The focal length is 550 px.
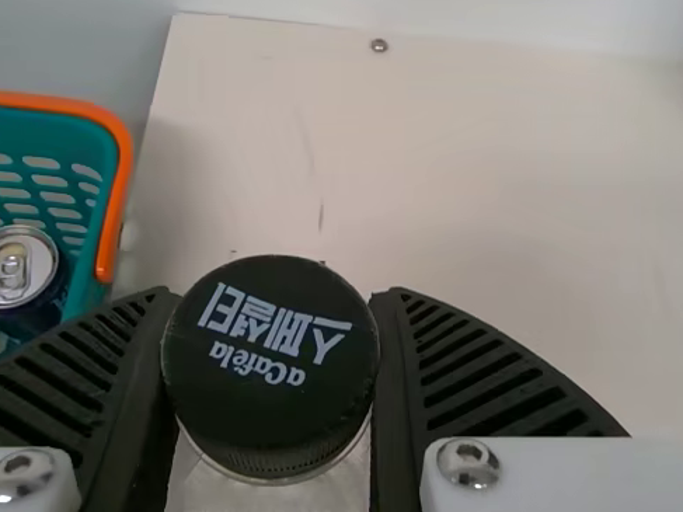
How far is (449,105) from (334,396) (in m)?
0.373

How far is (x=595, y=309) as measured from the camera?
0.361m

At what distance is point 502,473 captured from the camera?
0.067 m

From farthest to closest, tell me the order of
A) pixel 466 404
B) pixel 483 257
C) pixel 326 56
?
pixel 326 56
pixel 483 257
pixel 466 404

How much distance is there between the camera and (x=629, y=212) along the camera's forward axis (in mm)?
401

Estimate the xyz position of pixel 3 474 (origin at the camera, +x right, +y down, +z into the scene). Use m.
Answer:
(-0.041, 0.027, 0.064)

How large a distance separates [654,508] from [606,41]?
490mm

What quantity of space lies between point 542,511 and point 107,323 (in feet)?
0.275

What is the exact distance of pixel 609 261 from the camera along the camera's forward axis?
0.379m

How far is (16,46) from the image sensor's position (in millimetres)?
473

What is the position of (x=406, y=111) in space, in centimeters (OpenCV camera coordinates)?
(4.9, -11.1, 42.1)

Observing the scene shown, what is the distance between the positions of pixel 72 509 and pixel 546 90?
46.2 centimetres

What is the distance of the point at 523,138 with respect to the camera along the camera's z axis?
16.62 inches

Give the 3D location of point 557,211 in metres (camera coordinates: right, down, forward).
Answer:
(0.153, -0.032, 0.394)

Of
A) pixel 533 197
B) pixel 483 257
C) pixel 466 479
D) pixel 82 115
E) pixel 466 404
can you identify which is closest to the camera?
pixel 466 479

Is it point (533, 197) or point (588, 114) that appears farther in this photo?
point (588, 114)

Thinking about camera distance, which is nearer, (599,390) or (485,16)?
(599,390)

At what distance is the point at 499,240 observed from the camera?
1.236 feet

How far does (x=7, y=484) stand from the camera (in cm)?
6.3

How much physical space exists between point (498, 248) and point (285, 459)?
12.01 inches

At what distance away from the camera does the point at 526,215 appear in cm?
38.9

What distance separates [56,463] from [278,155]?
336 mm

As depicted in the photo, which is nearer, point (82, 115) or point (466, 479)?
point (466, 479)
